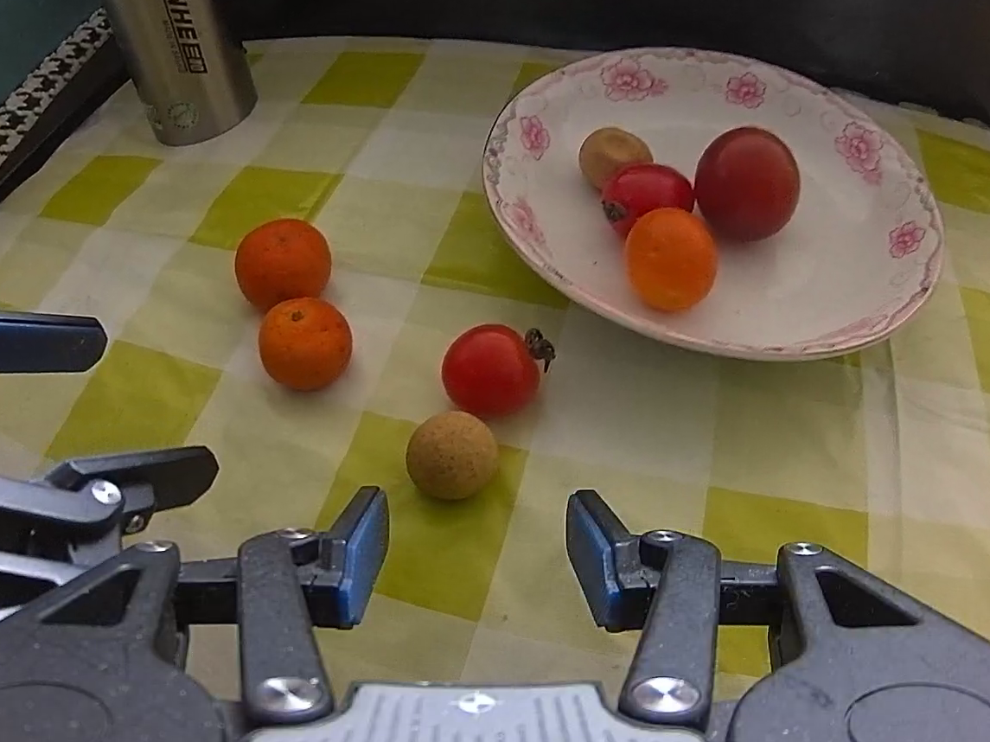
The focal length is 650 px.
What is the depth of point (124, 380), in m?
0.21
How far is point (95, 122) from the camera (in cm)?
33.8
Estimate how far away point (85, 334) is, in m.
0.17
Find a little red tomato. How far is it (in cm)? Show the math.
Position in the image: (491, 375)
Opposite edges: (451, 345), (536, 388)
Span in pixels = sqrt((536 - 451)**2 + (388 - 345)**2) = 95 px
Real span ~ 2.9 cm
Depth = focal length * real span / span in pixels = 650 * 2.9 / 95 = 19.8 cm
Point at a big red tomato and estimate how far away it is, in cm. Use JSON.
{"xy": [745, 176], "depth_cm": 20.5}
